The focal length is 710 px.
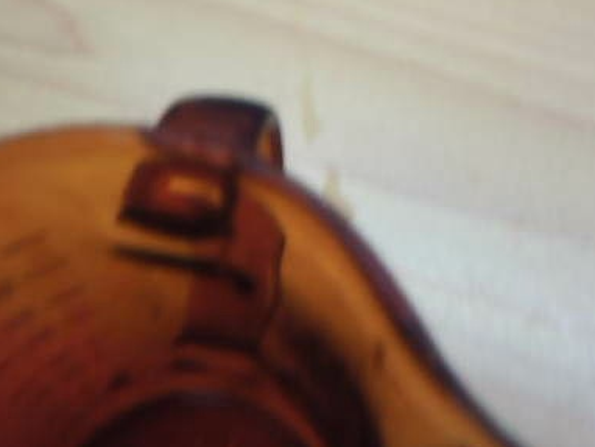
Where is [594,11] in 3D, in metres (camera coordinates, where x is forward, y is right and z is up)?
(0.153, 0.064, 0.046)

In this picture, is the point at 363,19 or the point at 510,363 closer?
the point at 510,363

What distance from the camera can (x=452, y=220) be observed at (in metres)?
0.129

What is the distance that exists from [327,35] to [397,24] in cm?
1.6

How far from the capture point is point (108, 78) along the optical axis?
0.153m

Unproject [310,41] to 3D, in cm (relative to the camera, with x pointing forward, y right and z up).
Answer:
(15.5, 0.3, 4.0)

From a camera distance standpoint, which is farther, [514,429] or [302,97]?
[302,97]

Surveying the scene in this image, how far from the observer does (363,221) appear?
0.428 ft

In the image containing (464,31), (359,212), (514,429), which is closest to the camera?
(514,429)

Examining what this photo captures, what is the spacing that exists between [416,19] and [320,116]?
35 millimetres

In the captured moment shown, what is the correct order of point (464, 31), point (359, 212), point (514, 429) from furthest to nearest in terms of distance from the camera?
1. point (464, 31)
2. point (359, 212)
3. point (514, 429)

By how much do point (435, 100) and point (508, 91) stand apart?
15mm

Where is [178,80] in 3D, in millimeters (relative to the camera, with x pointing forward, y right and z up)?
(151, -26, 31)

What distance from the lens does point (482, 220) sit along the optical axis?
0.129m

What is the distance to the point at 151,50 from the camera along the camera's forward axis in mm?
156

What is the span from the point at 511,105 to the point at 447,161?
1.9 cm

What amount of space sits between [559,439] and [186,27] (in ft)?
0.368

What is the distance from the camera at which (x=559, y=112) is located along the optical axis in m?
0.140

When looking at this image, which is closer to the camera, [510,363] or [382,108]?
[510,363]

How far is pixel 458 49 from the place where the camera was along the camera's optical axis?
0.151 m

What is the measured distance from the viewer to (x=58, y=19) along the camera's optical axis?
0.163 m

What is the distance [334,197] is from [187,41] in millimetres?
54

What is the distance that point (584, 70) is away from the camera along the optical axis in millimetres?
145
